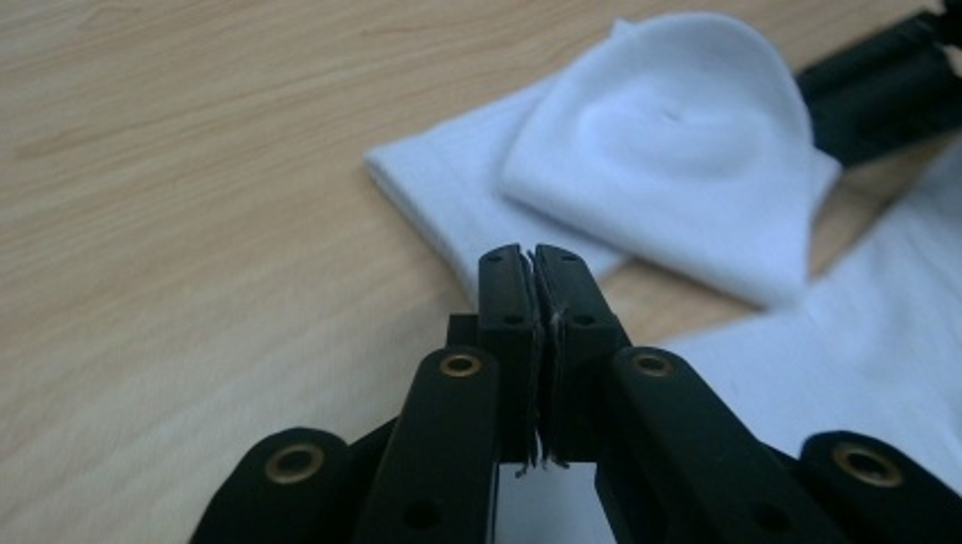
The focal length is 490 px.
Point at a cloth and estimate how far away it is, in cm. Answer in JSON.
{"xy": [709, 211], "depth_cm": 13.5}
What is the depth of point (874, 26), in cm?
20.5
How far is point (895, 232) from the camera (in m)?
0.148
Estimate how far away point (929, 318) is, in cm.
13.2
